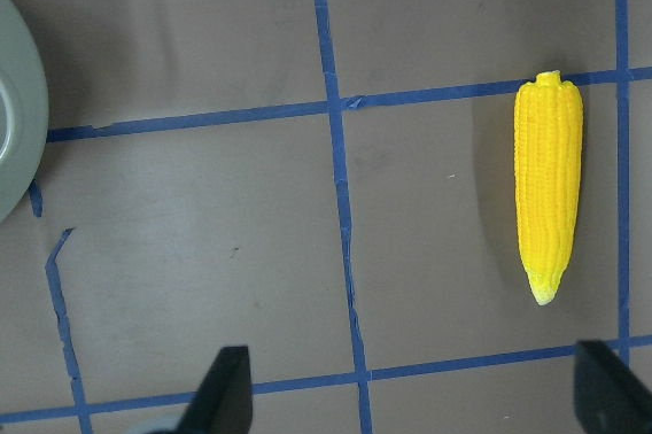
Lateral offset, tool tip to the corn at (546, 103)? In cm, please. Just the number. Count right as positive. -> +11.7
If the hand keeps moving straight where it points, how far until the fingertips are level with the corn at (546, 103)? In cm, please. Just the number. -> 24.5
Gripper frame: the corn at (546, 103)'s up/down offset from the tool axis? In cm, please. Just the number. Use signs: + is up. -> +7.7
